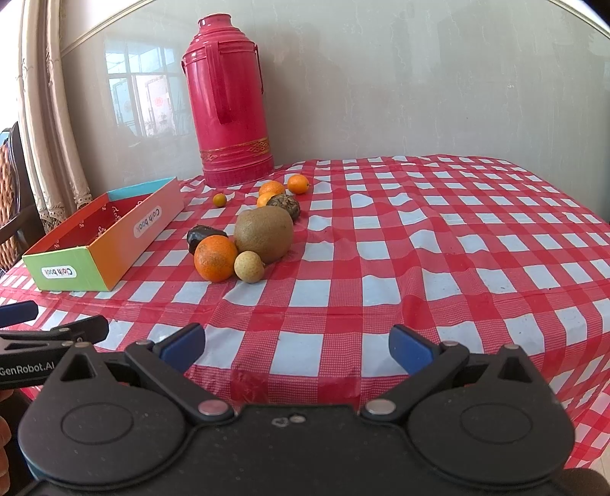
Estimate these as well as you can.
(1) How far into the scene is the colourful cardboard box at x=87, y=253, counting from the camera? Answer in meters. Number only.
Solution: 0.232
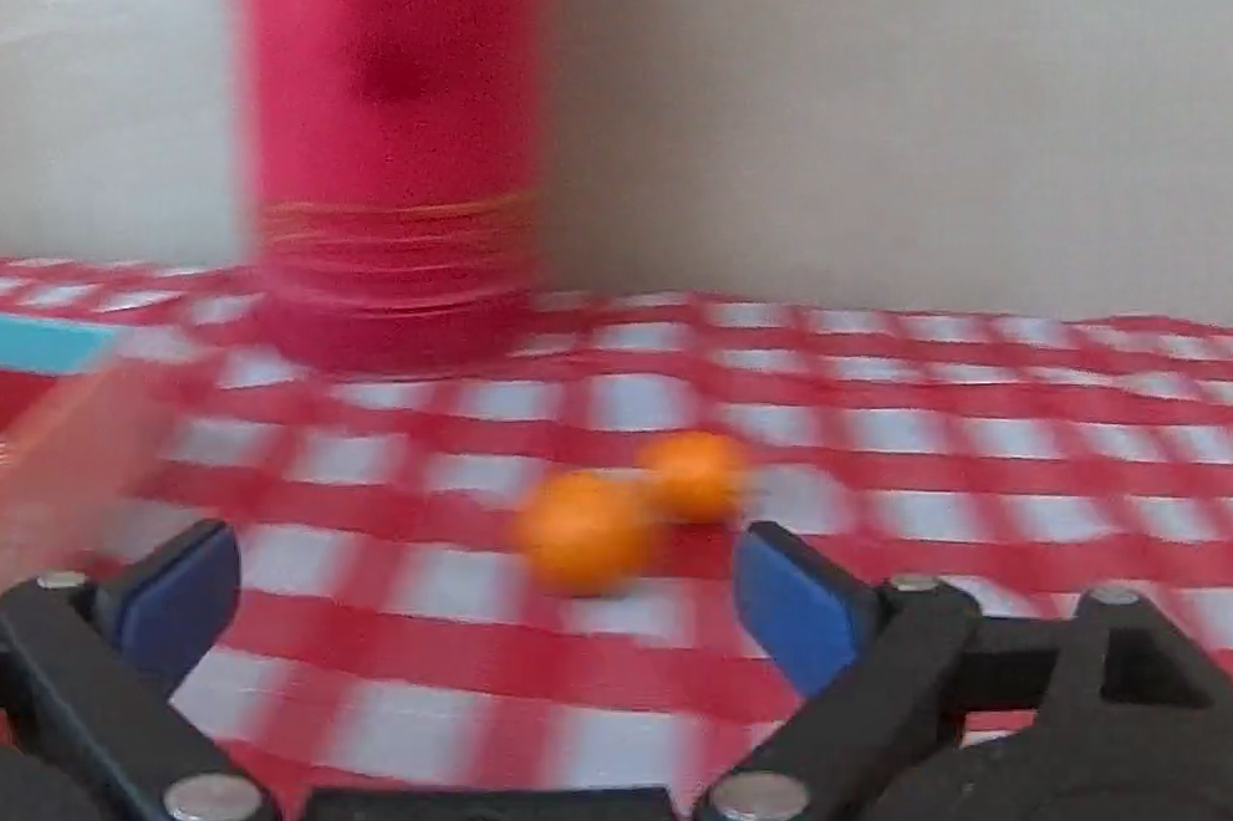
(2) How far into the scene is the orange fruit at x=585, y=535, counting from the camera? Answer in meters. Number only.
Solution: 0.262
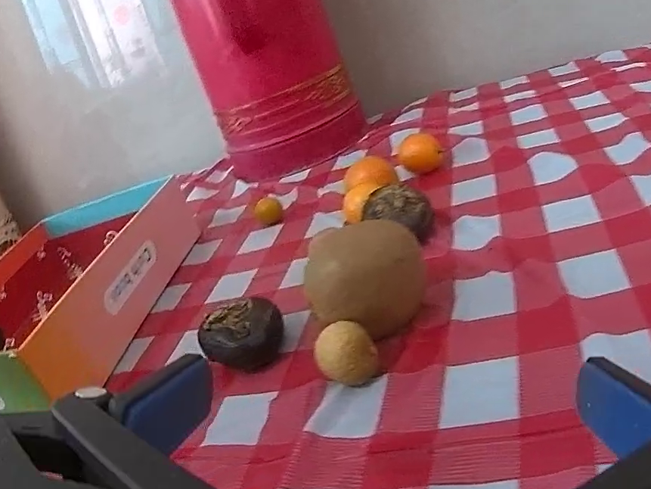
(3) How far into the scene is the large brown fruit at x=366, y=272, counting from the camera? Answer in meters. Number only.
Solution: 0.245
